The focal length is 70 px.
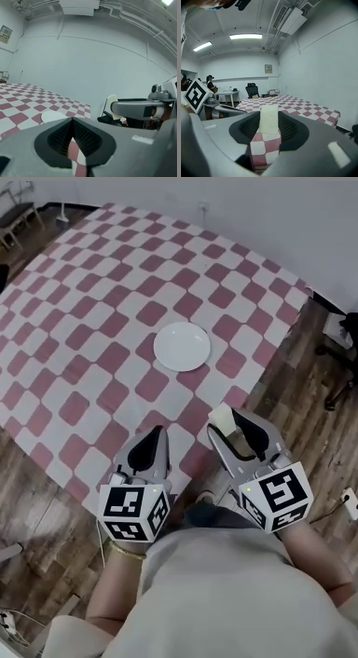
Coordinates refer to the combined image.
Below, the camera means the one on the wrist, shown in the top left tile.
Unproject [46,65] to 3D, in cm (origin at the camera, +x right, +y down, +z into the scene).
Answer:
(-109.0, -62.3, 148.6)

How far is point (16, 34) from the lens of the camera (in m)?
1.075

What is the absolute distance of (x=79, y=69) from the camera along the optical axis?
60.86 inches

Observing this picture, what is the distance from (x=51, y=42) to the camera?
1.457 m

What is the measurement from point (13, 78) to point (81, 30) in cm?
275.4

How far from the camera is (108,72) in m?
1.589

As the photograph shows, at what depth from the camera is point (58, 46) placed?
1479 millimetres

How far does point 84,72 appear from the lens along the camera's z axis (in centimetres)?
155.8

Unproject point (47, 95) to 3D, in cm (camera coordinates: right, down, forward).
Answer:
(-45.4, 8.2, 65.3)

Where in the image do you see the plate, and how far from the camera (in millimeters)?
[53, 116], 344 millimeters

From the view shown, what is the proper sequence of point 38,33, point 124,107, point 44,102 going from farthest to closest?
point 38,33 > point 44,102 > point 124,107

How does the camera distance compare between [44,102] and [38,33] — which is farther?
[38,33]

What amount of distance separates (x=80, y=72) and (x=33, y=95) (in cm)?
119.6

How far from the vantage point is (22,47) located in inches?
53.89

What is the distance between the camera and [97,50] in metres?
1.550

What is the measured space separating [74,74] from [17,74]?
203.2 centimetres

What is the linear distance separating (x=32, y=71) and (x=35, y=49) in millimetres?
738

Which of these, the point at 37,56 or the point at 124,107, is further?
the point at 37,56
